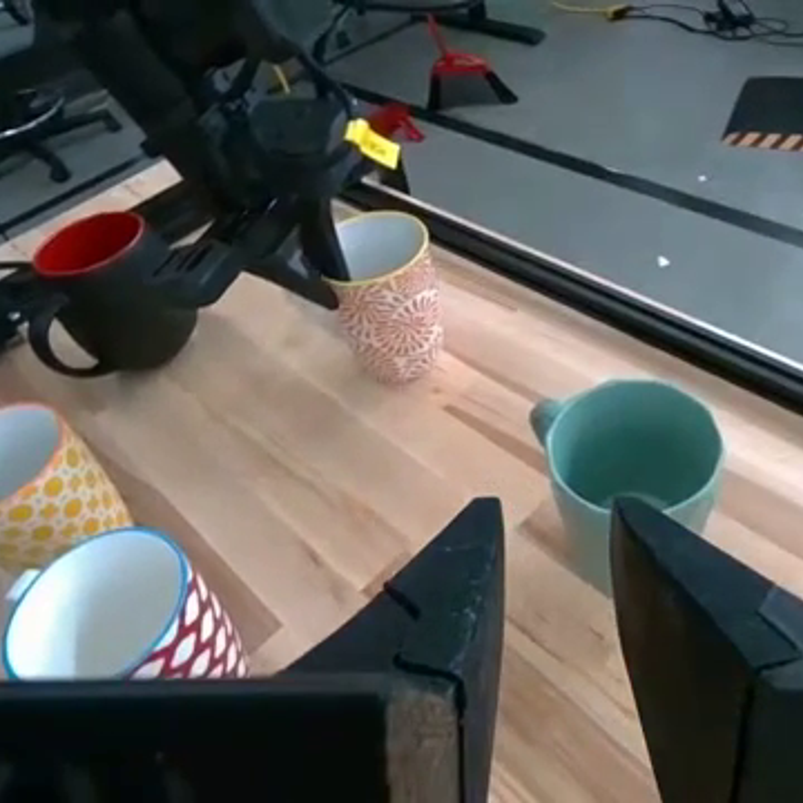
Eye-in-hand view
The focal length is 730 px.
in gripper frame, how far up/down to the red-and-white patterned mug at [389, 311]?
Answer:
2.3 inches down
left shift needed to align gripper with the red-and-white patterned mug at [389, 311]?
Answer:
Yes
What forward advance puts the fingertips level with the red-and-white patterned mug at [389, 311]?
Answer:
15.1 inches
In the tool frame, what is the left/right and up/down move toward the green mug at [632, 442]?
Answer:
2.6 inches to the right, 4.4 inches down
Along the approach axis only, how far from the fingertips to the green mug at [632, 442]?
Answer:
11.2 inches
